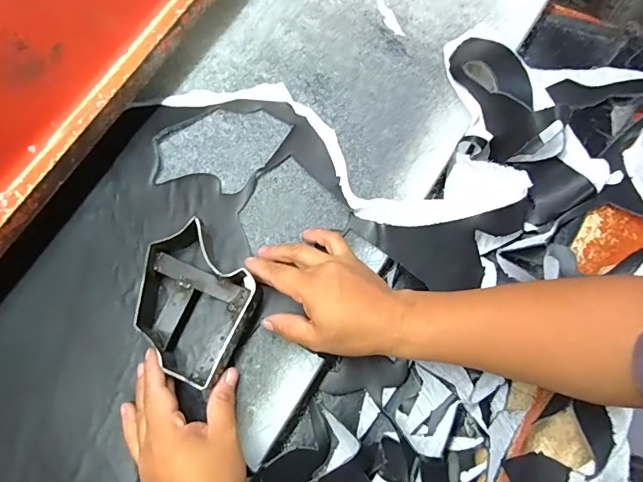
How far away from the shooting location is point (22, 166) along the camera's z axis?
384 millimetres

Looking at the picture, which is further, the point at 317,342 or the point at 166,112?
the point at 166,112

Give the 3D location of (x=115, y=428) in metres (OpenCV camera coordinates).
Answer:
(-0.183, 0.167, 0.379)

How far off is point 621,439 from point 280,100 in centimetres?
43.3

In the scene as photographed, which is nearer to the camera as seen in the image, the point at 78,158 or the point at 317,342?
the point at 317,342

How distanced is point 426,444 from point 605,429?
137 mm

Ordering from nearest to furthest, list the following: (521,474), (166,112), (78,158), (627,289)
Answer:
(627,289)
(521,474)
(78,158)
(166,112)

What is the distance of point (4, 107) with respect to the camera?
13.64 inches

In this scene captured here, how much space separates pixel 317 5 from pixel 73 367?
1.563 ft

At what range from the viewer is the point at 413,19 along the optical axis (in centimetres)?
49.7

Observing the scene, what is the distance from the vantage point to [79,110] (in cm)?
40.3

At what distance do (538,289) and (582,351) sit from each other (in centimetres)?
5.2

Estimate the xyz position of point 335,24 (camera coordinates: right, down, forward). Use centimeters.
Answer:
(1.7, -25.6, 50.4)

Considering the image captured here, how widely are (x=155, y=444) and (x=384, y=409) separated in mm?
201

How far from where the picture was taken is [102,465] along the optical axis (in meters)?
0.370

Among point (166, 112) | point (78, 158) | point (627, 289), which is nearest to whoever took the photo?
point (627, 289)

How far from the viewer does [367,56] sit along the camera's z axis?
489mm

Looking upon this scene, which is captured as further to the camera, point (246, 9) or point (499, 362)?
point (246, 9)

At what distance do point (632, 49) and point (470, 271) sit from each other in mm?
326

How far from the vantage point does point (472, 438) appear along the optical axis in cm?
36.5

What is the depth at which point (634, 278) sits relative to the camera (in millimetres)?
311

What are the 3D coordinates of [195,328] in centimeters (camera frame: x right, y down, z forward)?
(-11.9, 8.3, 40.3)

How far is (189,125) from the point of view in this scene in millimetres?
472
